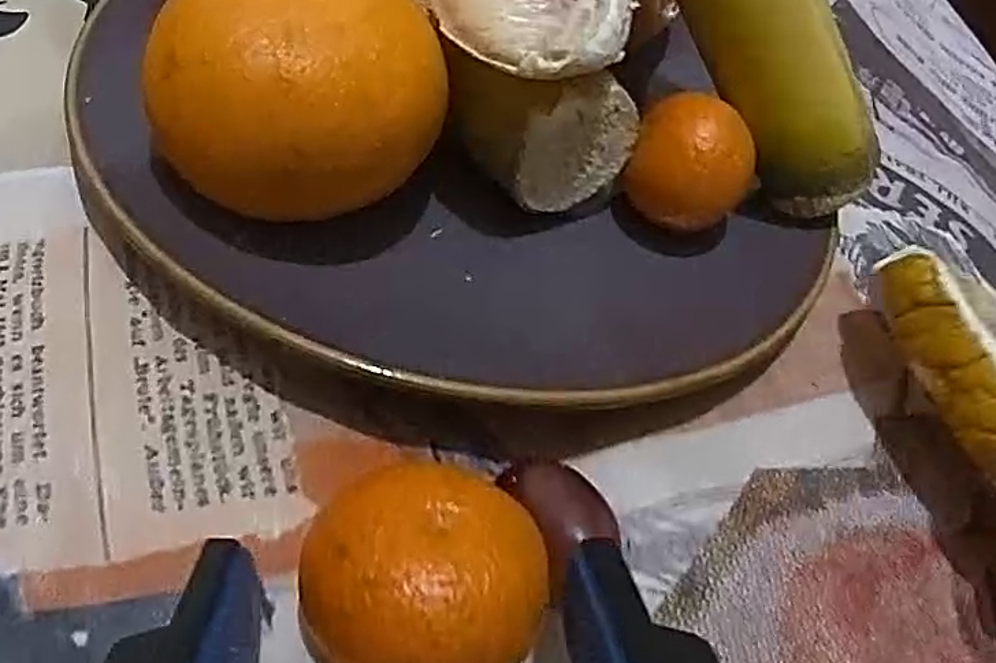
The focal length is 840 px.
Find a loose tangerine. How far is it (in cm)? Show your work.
Location: (422, 580)
Opposite edges: (301, 550), (541, 625)
Span in pixels = √((541 - 301)² + (625 - 550)²) = 251 px
Physical span ≈ 3.6 cm
Distance from the camera = focal length · physical span / span in pixels = 840 · 3.6 / 251 = 12.0 cm
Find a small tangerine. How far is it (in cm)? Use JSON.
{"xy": [687, 159], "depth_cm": 18.0}
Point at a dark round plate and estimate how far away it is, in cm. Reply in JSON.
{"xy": [479, 316], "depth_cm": 17.1}
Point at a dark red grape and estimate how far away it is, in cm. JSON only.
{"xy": [573, 511], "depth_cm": 13.7}
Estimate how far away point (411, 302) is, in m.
0.17
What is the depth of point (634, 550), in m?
0.15
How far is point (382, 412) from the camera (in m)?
0.16
